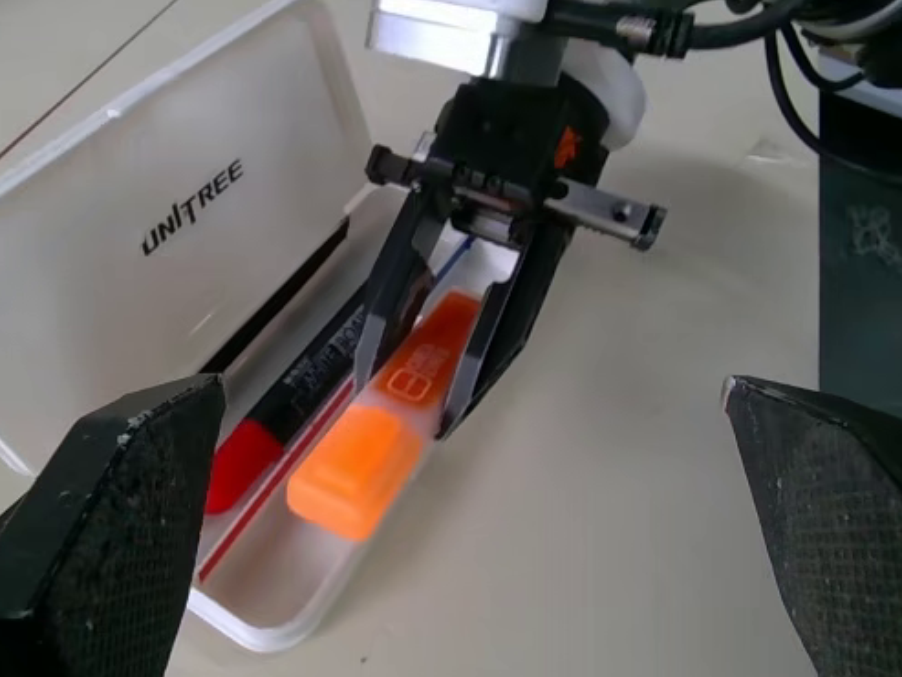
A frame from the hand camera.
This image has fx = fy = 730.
Operator: How far should the jaws open to grab the orange marker? Use a full sentence.
Robot: The orange marker has a width of 2.5cm.
Operator: Work out how far the orange marker is from the camera's viewpoint. Use a full sentence.
Robot: From where the picture was taken, the orange marker is about 19.4cm away.
